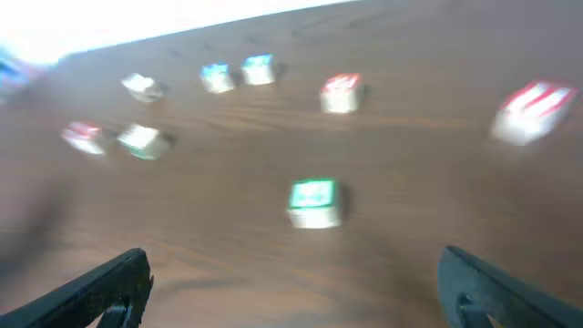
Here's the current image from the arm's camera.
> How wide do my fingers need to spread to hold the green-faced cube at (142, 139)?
~6 centimeters
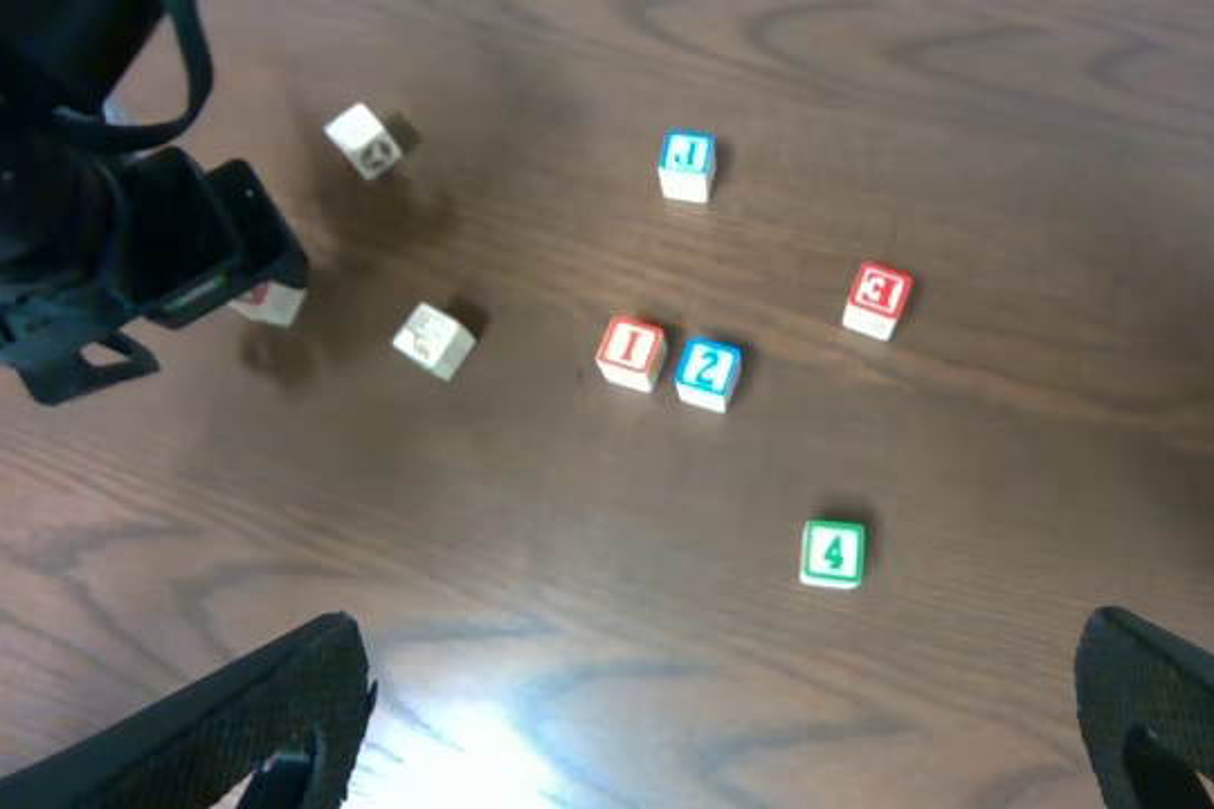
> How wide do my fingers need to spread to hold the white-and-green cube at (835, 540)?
~3 centimeters
